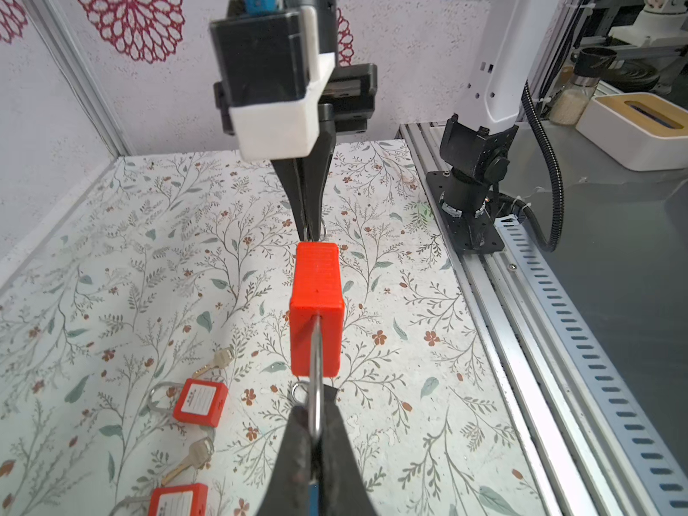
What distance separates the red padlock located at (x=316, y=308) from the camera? 10.6 cm
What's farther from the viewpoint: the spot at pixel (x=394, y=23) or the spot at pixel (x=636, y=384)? the spot at pixel (x=394, y=23)
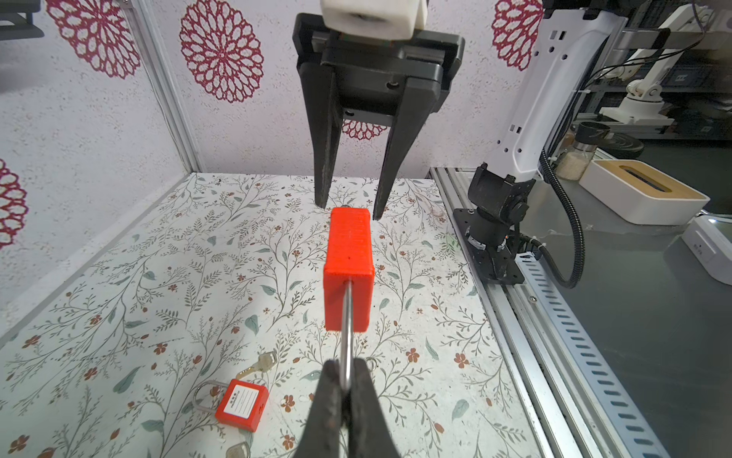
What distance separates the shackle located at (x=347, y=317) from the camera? 9.4 cm
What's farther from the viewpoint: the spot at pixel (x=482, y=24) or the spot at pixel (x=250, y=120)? the spot at pixel (x=250, y=120)
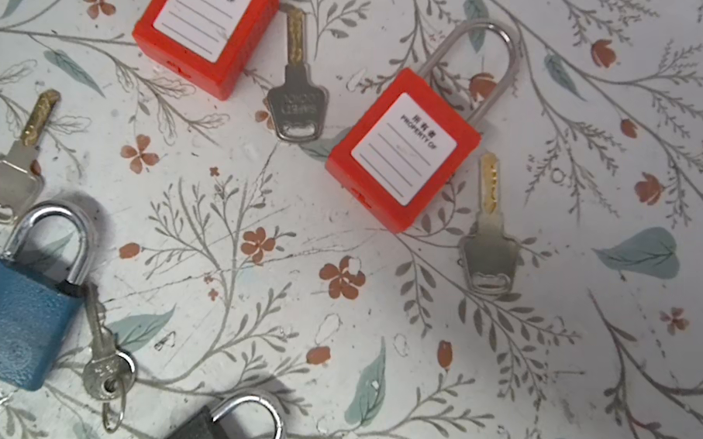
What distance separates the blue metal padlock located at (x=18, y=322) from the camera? 17.8 cm
